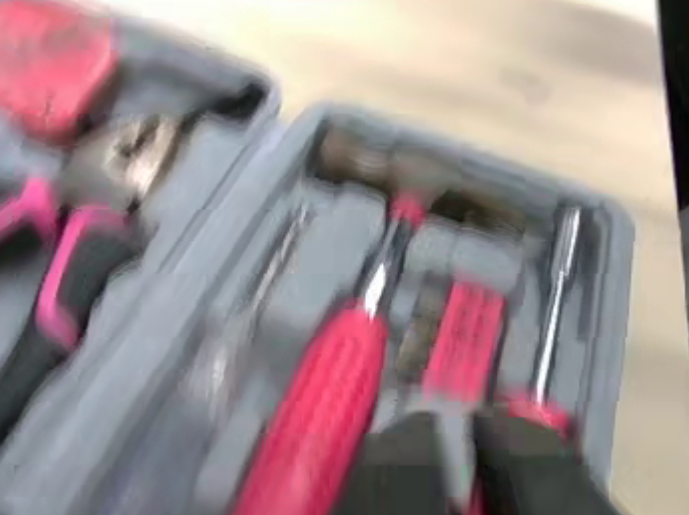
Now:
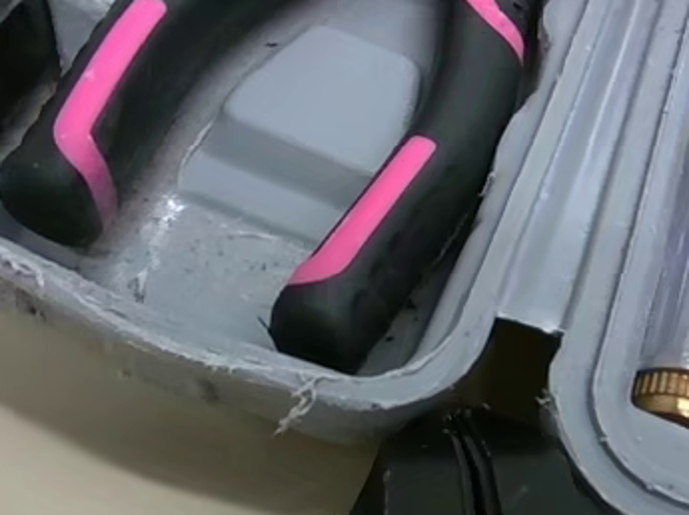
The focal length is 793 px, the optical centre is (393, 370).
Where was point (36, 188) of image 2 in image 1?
out of view
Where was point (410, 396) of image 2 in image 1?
out of view
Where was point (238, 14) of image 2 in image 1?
out of view
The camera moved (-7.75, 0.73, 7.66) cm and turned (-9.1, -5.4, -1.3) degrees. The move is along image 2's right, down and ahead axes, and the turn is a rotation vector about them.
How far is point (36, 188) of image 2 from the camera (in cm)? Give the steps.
Match in image 1: out of view, so can't triangulate
Depth by eye: about 8.8 cm
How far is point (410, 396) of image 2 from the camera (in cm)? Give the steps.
Match in image 1: out of view, so can't triangulate
Depth by eye: about 8.1 cm
